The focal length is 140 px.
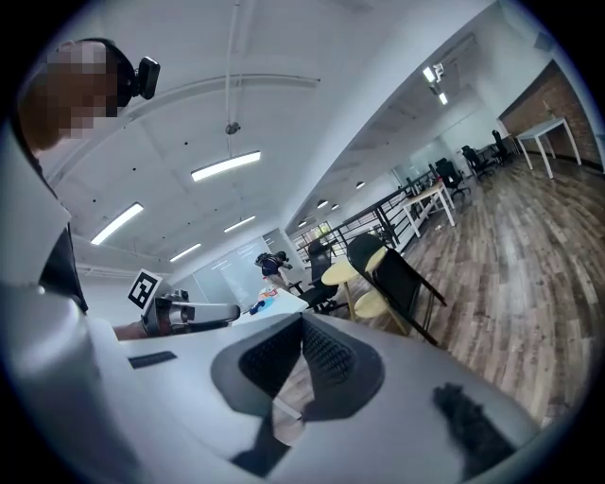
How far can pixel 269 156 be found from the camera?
3434mm

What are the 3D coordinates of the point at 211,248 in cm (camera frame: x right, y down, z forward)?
(-370.8, 27.5, 497.4)

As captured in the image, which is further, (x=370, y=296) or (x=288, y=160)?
(x=288, y=160)

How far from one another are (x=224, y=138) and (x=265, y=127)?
86.6 cm

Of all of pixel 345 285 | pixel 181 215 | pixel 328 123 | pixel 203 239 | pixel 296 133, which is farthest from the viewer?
pixel 203 239

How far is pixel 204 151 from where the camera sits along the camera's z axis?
2.227 m

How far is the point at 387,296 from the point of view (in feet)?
2.532

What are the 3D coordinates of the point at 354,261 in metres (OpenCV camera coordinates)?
(0.306, 0.130, 0.880)

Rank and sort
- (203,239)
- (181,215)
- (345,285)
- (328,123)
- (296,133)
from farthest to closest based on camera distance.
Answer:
(203,239)
(181,215)
(296,133)
(328,123)
(345,285)

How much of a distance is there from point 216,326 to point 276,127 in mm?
3603

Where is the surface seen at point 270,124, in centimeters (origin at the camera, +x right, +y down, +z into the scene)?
(-74.2, -245.9, 245.9)

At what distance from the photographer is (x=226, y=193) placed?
397.8 centimetres

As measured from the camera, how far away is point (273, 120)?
2.389 m

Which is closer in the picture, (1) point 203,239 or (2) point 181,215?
(2) point 181,215

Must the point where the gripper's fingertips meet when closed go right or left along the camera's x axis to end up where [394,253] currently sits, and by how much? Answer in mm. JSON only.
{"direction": "right", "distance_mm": 708}

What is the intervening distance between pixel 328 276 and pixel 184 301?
109.9cm

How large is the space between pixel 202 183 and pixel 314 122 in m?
3.014

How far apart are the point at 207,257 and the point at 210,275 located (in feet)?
2.327

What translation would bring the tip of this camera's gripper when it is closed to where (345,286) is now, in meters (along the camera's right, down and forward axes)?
(0.359, 0.357, 1.111)

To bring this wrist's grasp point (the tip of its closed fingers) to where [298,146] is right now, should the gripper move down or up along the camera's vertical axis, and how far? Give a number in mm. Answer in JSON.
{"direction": "up", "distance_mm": 2411}

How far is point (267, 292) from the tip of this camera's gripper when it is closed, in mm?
1260

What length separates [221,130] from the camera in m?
2.027

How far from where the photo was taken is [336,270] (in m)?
1.228

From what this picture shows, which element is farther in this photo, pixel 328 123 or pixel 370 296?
pixel 328 123

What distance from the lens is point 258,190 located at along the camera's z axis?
4855 mm

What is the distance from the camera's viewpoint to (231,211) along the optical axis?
503.1 centimetres

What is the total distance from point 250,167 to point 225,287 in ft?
14.456
